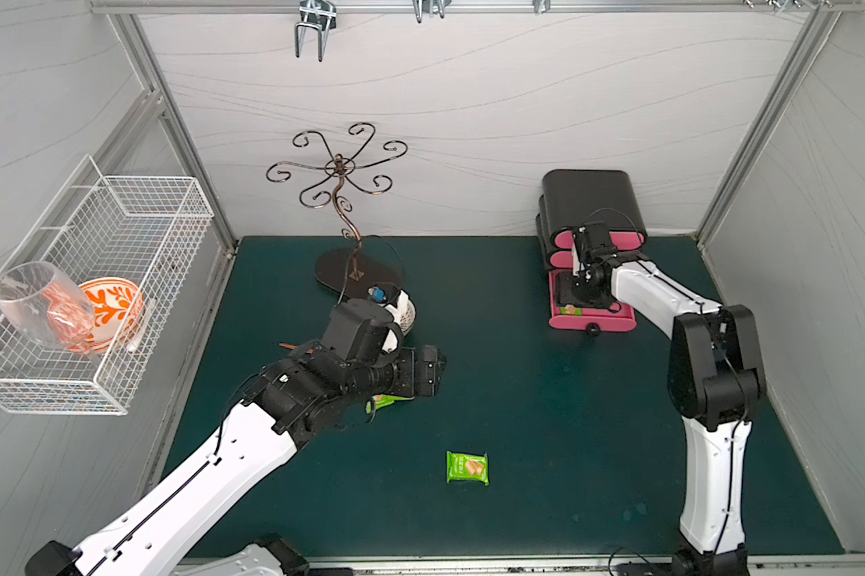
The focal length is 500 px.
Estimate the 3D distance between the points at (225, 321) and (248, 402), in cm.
67.7
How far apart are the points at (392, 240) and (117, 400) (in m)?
0.722
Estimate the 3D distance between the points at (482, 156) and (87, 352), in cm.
80.4
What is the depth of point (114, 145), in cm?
82.9
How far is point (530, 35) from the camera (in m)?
0.903
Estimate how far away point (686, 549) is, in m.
0.680
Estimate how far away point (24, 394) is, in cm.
57.6
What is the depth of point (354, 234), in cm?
103.4
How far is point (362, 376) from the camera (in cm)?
58.6
